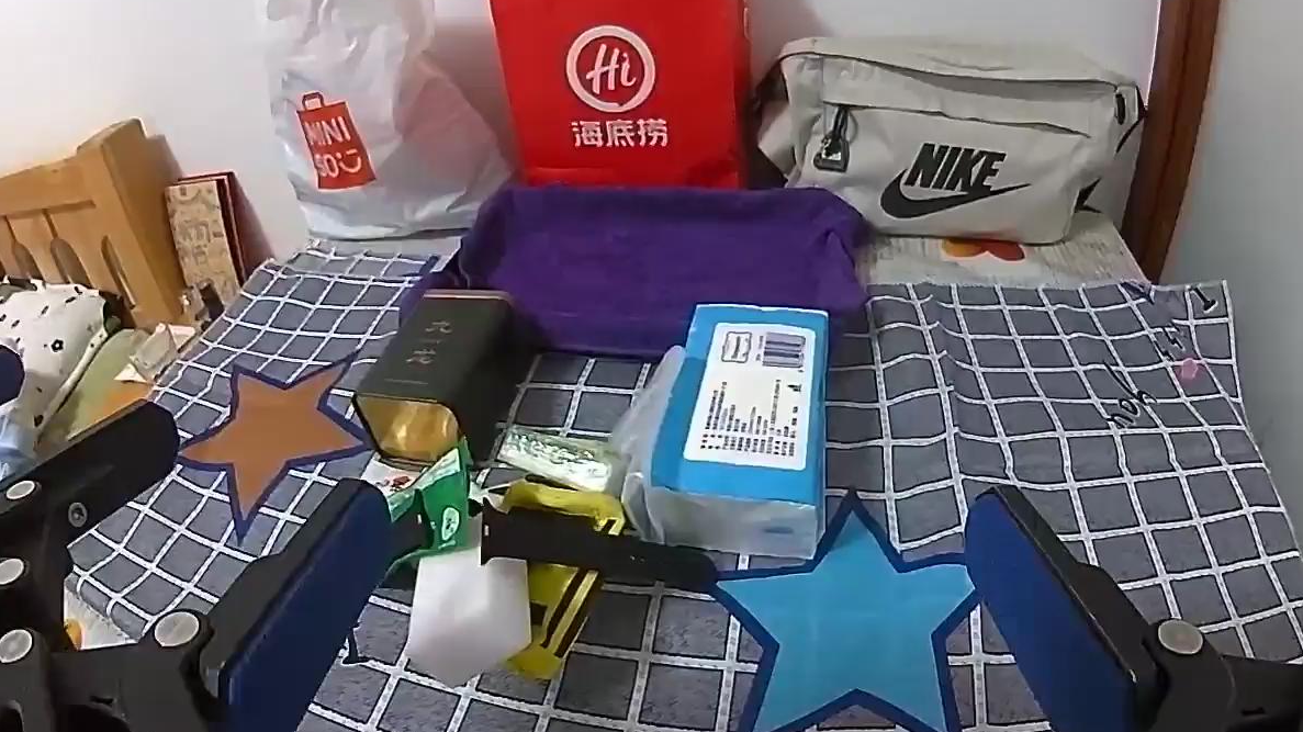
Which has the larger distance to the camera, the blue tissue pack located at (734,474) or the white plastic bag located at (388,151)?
the white plastic bag
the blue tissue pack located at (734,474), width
roughly 9.0cm
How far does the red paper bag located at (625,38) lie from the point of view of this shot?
roughly 58.3cm
